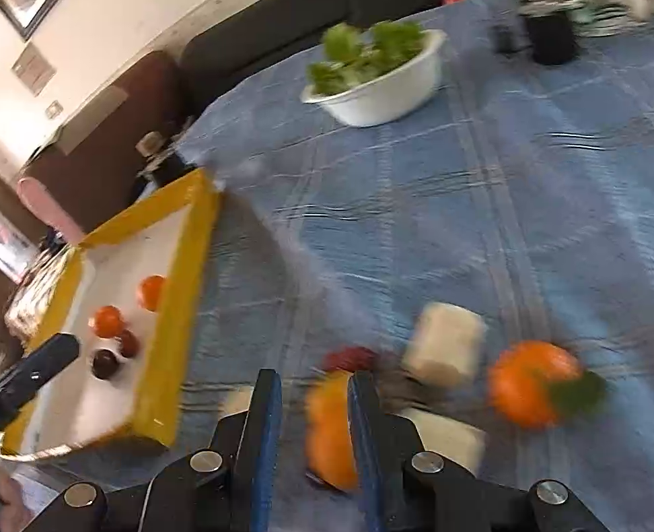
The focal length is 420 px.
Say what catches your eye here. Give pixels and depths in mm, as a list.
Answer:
- counter (585, 187): 215 mm

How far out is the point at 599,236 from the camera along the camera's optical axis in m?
0.190

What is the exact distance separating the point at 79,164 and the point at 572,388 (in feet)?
5.154

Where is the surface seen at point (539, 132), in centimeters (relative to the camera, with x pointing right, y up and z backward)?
(15.7, 9.8, -26.4)

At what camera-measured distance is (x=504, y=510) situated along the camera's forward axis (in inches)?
2.56

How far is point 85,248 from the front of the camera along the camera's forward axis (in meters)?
0.505

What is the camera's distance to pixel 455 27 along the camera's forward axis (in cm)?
46.1

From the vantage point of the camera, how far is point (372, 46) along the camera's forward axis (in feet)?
1.220

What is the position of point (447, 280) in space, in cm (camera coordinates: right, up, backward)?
(6.9, -0.8, -23.2)

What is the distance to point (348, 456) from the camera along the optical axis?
14.7 cm

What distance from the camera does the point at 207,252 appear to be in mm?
392

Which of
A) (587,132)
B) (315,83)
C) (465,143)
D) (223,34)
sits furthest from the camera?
(223,34)

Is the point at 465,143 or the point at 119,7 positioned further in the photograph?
the point at 119,7

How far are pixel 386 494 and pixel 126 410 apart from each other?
0.290 metres

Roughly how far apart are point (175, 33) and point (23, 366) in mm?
1955

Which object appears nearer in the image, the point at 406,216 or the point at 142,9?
the point at 406,216

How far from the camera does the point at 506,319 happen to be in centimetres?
19.5

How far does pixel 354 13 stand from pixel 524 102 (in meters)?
1.244
